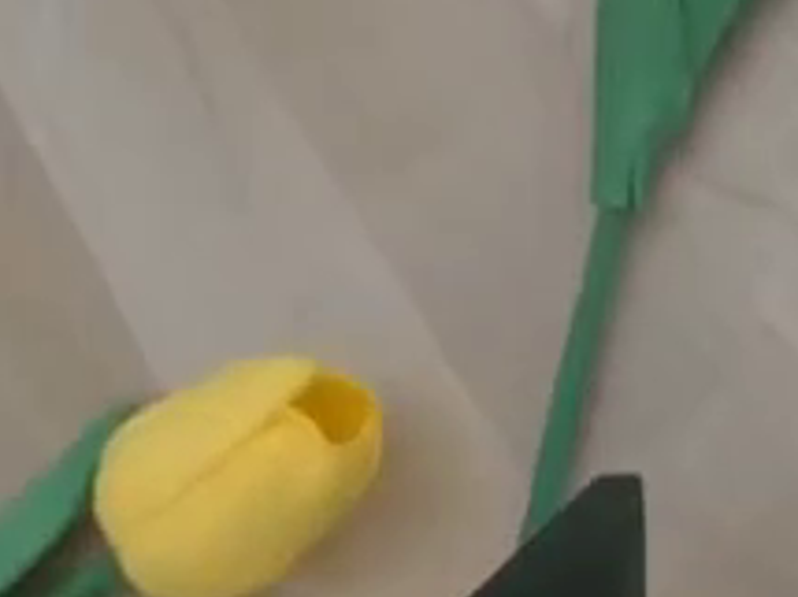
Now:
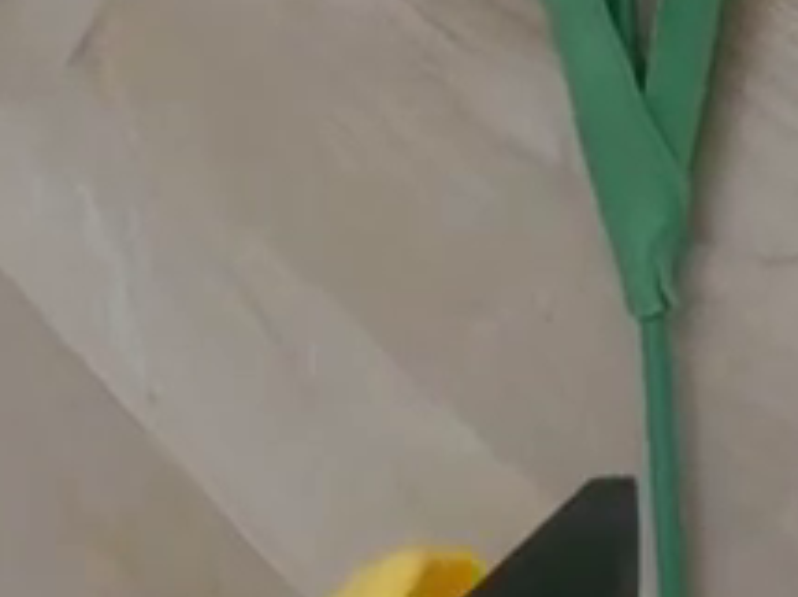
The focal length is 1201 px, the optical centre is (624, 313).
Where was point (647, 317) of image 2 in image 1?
[609, 208]
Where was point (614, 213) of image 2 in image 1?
[609, 96]
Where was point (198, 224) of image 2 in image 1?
out of view
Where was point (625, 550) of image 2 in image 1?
on the gripper
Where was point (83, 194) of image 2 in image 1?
out of view
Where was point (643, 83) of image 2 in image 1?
out of view
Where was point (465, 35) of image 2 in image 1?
out of view
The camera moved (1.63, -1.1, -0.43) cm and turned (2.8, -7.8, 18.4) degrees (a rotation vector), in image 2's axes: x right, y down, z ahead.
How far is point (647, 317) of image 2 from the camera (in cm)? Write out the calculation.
In image 1: (609, 208)
Lens distortion: small
Corrected for the turn = (609, 208) rotated by (-2.8, 7.8, -18.4) degrees = (747, 250)
Disparity in x = 747 - 647 = 100 px
Pixels from centre = 747 - 624 = 123 px
Depth = (focal length * move right - pixels from centre * move ahead) / disparity = (1201 * 1.63 - 123 * (-0.43)) / 100 = (1957.63 - (-52.89)) / 100 = 2010.52 / 100 = 20.1 cm
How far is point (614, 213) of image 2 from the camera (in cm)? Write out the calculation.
In image 1: (609, 96)
Lens distortion: small
Corrected for the turn = (609, 96) rotated by (-2.8, 7.8, -18.4) degrees = (711, 144)
Disparity in x = 711 - 614 = 97 px
Pixels from centre = 711 - 624 = 87 px
Depth = (focal length * move right - pixels from centre * move ahead) / disparity = (1201 * 1.63 - 87 * (-0.43)) / 97 = (1957.63 - (-37.41)) / 97 = 1995.04 / 97 = 20.6 cm
